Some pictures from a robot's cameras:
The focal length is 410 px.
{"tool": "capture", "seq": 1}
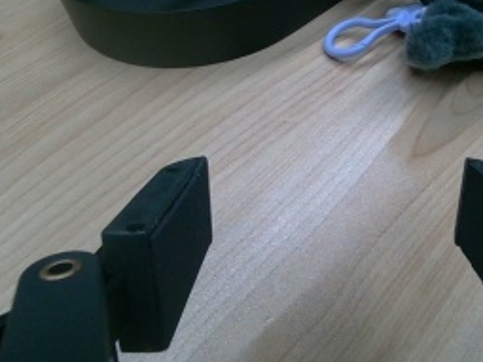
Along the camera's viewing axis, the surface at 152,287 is 7.2 cm out.
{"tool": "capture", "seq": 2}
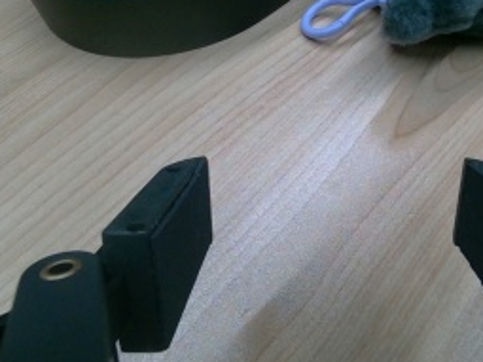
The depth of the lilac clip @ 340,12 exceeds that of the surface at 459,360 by 9.1 cm.
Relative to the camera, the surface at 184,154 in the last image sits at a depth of 16.4 cm.
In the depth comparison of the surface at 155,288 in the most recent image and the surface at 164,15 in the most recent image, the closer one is the surface at 155,288 in the most recent image.
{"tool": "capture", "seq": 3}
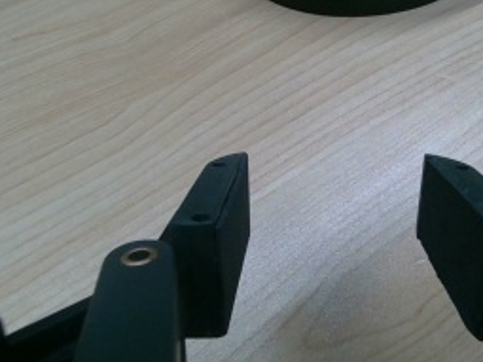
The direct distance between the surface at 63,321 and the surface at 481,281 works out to 7.1 cm.
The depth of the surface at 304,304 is 12.7 cm.
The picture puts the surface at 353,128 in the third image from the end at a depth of 16.9 cm.
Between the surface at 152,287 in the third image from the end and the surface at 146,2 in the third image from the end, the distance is 20.9 cm.
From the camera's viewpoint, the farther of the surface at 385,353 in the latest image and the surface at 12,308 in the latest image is the surface at 12,308 in the latest image.
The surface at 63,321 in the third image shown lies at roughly 6.8 cm from the camera.
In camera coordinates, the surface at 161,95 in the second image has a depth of 18.4 cm.
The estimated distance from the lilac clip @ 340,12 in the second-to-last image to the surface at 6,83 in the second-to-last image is 16.2 cm.
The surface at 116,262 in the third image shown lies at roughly 7.0 cm from the camera.
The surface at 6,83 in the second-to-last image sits 20.5 cm from the camera.
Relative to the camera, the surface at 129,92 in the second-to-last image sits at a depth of 18.8 cm.
